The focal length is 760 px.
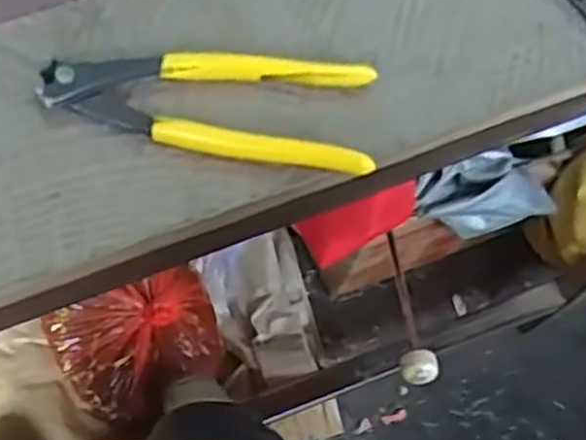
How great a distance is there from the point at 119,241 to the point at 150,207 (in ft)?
0.074

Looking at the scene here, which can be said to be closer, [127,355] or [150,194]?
[150,194]

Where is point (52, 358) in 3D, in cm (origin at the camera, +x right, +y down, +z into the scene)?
(-33.4, 19.1, 100.6)

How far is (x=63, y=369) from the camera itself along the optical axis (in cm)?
96.5

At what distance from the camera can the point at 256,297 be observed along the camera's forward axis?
3.850 feet

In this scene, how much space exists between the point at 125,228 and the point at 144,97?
0.075 metres

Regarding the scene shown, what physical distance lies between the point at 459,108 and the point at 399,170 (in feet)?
0.136

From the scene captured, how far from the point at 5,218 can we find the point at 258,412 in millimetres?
772

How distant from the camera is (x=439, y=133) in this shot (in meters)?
0.409

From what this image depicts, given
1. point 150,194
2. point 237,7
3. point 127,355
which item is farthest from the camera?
point 127,355

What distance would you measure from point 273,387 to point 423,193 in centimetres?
33.7

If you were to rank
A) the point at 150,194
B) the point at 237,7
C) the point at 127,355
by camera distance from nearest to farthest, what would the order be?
the point at 150,194, the point at 237,7, the point at 127,355

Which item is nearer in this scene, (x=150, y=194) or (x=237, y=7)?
(x=150, y=194)

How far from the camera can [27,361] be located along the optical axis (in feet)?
3.238

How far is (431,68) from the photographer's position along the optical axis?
1.413ft

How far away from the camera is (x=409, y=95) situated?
41.7 centimetres

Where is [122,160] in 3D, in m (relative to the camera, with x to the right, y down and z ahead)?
(-0.083, -0.029, 0.367)

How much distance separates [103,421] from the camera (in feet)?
3.190

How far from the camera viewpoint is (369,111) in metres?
0.409

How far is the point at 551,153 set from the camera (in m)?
1.189

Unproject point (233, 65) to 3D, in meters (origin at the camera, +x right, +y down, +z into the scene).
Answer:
(-0.032, -0.075, 0.392)

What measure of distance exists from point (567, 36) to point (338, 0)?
12.1 cm
